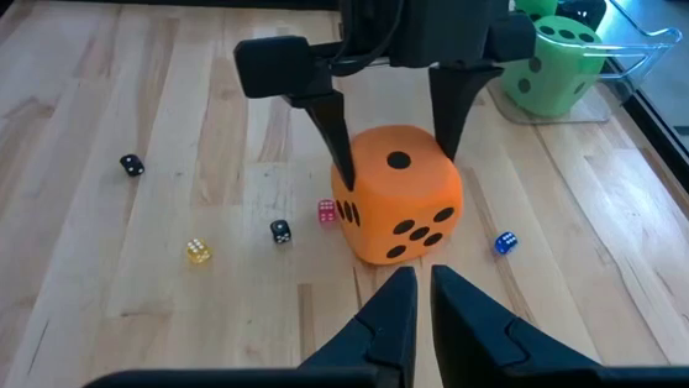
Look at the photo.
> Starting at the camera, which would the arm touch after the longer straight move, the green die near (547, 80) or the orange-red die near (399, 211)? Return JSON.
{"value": "the green die"}
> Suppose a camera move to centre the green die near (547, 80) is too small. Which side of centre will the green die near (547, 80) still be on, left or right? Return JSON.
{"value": "right"}
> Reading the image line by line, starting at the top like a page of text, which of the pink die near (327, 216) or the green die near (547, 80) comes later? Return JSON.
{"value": "the pink die"}
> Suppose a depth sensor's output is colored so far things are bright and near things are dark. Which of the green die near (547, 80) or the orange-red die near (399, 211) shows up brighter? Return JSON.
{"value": "the green die"}
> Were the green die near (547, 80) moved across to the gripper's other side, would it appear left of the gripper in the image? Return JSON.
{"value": "yes"}
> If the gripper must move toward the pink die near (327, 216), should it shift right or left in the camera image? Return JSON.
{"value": "left"}
